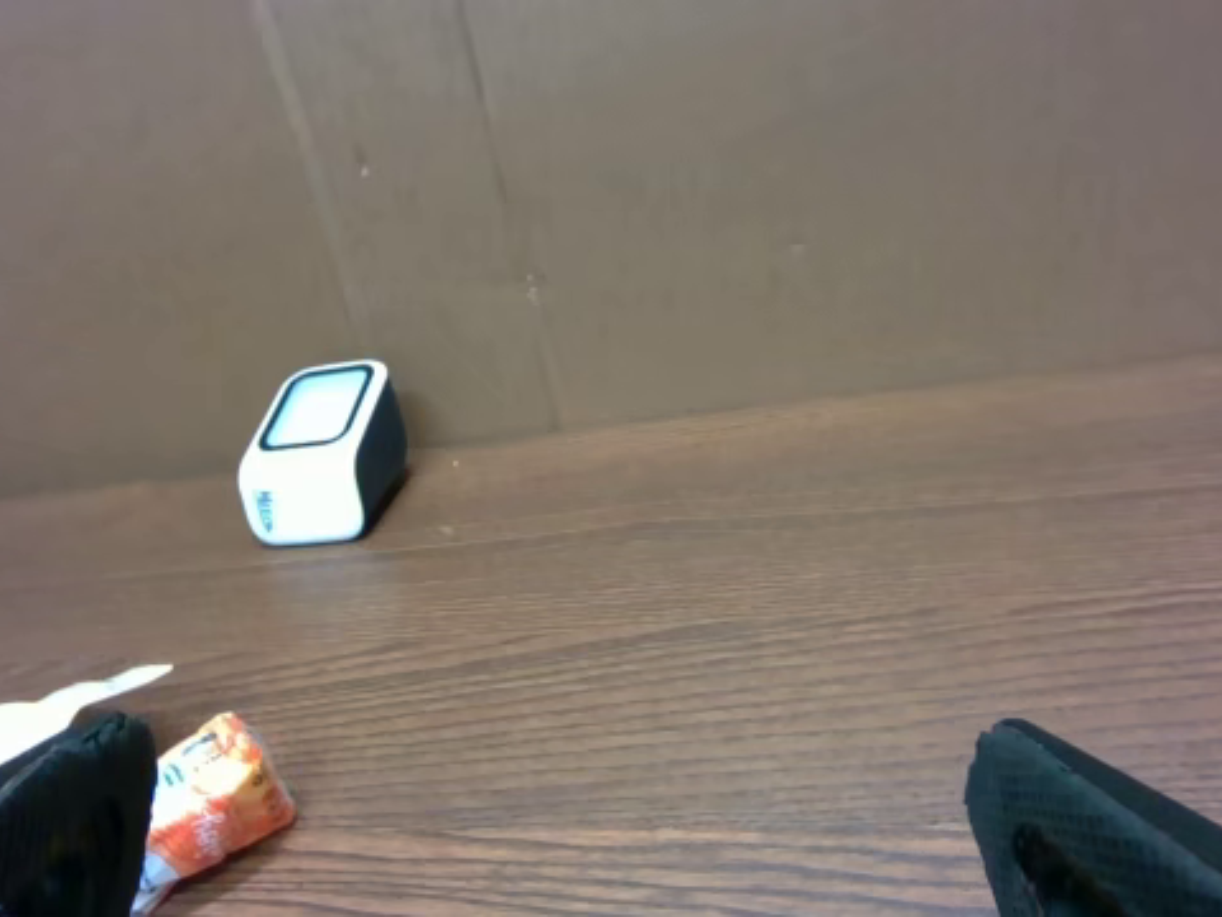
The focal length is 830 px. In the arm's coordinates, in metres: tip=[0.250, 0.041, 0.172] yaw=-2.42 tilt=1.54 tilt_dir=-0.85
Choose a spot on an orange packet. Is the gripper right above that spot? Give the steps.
Orange packet: at (222, 803)
Spot straight below the gripper: below the picture
Error right in the picture: about -0.171 m
Error up in the picture: about 0.152 m
Picture right, in the arm's axes = (cos(yaw), sin(yaw)) = (cos(-2.42), sin(-2.42)) = (-0.751, -0.661)
Picture up, in the arm's axes = (-sin(yaw), cos(yaw)) = (0.661, -0.751)
Move = error right * picture right + error up * picture up = -0.171 * (-0.751, -0.661) + 0.152 * (0.661, -0.751) = (0.229, -0.001) m
New position = tip + move = (0.250, 0.041) + (0.229, -0.001) = (0.479, 0.040) m
Length of the move = sqrt(0.229^2 + (-0.001)^2) = 0.229 m
Lined up (within 0.02 m)? 0.229 >= 0.02, so no
